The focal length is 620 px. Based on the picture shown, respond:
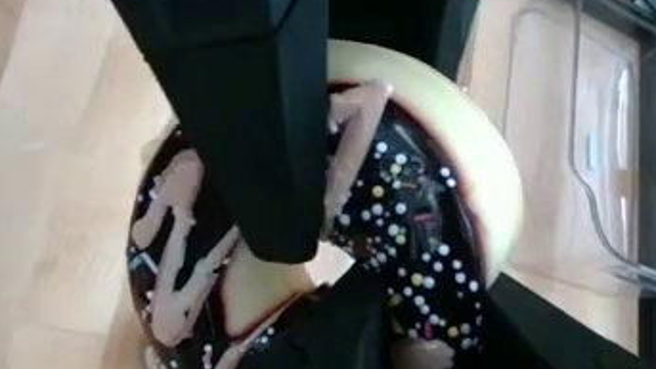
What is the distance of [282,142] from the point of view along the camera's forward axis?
0.088 meters

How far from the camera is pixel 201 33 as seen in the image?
0.290 feet

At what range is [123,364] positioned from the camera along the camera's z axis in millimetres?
333

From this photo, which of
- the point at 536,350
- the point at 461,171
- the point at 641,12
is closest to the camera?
the point at 536,350

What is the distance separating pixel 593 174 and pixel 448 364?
0.475 metres

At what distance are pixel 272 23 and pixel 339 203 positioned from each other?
2.8 centimetres

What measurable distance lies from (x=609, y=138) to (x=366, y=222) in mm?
506

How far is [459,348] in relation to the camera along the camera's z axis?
0.089 m

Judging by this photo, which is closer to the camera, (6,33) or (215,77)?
(215,77)

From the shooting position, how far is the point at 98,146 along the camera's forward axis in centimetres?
35.3

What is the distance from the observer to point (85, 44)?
36.3cm

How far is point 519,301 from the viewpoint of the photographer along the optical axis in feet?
0.279

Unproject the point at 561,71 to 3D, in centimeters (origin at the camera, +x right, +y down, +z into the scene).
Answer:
(20.3, -9.8, 52.5)

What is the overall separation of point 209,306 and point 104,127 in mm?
278

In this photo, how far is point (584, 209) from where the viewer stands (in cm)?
50.0

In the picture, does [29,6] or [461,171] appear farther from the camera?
[29,6]

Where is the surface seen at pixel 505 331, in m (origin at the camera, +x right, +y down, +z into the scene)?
(0.023, 0.019, 0.079)

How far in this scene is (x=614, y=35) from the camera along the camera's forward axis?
0.567 m

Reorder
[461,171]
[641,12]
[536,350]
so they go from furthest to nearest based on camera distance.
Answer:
[641,12] > [461,171] > [536,350]

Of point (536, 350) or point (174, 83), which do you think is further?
point (174, 83)

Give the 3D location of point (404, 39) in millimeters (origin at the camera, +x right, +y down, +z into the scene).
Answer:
(15, -28, 120)

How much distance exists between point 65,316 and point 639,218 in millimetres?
456

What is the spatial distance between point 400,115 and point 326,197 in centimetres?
1.7
